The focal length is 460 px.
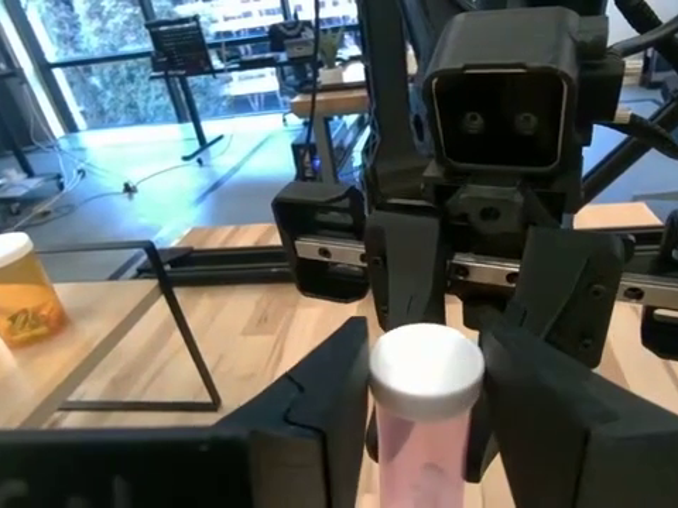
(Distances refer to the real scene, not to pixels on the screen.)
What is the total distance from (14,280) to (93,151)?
4.95 meters

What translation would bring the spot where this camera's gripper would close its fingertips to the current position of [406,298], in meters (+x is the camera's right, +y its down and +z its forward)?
(0.002, -0.005, 0.043)

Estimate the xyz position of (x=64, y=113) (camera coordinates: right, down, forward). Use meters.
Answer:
(-2.687, -1.381, 4.734)

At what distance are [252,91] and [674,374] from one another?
445.0cm

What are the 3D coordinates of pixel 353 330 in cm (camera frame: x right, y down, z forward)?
(0.3, 1.6, 9.7)

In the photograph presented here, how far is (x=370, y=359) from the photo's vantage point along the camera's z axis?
0.342 feet

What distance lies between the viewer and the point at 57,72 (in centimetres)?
460.1

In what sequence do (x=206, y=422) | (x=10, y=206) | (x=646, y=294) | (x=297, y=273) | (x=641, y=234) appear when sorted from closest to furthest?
(x=646, y=294) < (x=297, y=273) < (x=206, y=422) < (x=641, y=234) < (x=10, y=206)

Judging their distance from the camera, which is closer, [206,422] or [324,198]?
[324,198]

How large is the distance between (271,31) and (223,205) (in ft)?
5.79

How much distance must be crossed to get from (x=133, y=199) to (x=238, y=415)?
3739 millimetres

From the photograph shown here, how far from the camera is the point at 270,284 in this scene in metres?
0.64

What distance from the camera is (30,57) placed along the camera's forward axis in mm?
4434

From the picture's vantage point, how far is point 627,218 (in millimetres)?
614

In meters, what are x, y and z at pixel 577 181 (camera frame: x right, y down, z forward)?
(0.091, -0.028, 0.166)

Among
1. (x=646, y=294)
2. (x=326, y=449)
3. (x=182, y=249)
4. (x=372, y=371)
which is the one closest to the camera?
(x=326, y=449)

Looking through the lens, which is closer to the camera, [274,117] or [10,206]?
[10,206]

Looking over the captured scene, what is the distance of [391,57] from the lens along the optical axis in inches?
18.18

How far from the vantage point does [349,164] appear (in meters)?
2.34

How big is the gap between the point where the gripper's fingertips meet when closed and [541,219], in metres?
0.08

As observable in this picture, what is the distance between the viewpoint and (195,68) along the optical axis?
391.7 cm

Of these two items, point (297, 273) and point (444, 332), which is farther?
point (297, 273)

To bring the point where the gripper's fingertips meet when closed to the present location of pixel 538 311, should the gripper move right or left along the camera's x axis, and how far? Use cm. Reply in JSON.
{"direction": "right", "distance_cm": 4.1}

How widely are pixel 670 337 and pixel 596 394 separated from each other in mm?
130

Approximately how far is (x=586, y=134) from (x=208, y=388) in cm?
39.5

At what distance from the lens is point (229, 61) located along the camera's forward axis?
395.2 cm

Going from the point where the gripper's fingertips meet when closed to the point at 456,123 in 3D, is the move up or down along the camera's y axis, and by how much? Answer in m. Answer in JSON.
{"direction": "up", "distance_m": 0.066}
